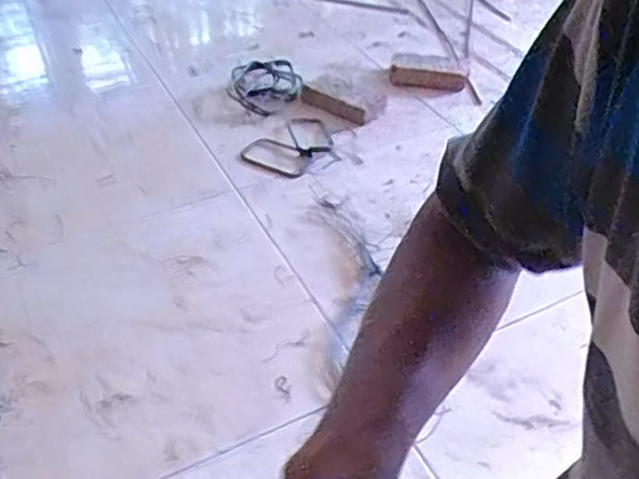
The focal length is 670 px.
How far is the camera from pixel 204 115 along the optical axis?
1398 mm

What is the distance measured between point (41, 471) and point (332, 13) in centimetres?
144.3

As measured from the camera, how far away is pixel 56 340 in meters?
0.95

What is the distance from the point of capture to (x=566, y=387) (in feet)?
3.04

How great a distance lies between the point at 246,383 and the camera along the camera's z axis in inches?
36.36

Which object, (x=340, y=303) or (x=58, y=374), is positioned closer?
(x=58, y=374)

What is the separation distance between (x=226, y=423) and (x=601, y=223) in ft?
2.23

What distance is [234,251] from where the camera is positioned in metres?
1.12

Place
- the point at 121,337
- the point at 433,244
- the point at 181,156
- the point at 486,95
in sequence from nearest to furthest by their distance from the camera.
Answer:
the point at 433,244 → the point at 121,337 → the point at 181,156 → the point at 486,95

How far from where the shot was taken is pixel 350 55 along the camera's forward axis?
160.7cm

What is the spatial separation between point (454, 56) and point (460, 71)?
0.236ft

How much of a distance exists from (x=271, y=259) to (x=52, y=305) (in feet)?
1.11

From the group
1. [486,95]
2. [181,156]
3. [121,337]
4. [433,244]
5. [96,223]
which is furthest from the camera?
[486,95]

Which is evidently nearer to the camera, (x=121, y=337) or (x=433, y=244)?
(x=433, y=244)

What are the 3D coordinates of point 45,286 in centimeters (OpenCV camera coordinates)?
(-41.1, 7.0, 100.7)

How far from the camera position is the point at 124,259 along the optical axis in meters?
1.07

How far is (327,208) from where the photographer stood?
3.875 feet

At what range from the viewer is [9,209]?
1110 millimetres

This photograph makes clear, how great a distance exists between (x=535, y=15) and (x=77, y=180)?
1.44 metres

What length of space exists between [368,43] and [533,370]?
1.04 meters

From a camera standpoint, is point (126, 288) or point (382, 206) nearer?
point (126, 288)

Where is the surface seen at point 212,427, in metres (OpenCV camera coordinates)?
(-0.140, 0.245, 0.870)

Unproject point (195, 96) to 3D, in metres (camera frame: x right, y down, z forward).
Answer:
(-0.268, -0.310, 1.449)
